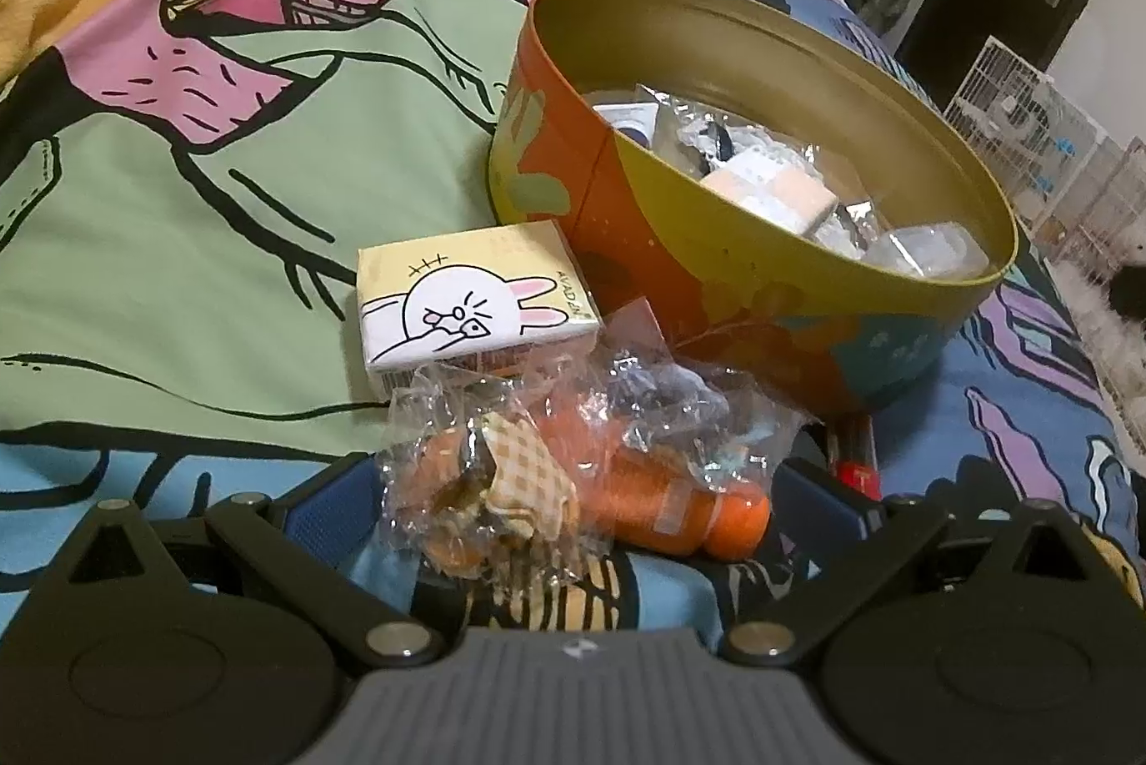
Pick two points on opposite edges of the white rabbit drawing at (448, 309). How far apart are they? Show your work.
True size ≈ 5.8 cm
Edges: (362, 323), (542, 295)
Size in pixels = sqrt((542 - 362)^2 + (323 - 295)^2) = 182 px
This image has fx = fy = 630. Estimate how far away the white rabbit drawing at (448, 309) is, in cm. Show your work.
Depth = focal length * true size / size in pixels = 630 * 5.8 / 182 = 20.1 cm
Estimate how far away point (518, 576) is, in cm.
15.4
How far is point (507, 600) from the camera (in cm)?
15.1
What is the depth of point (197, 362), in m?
0.177
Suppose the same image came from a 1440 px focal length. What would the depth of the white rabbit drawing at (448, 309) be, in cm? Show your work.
Depth = focal length * true size / size in pixels = 1440 * 5.8 / 182 = 45.9 cm
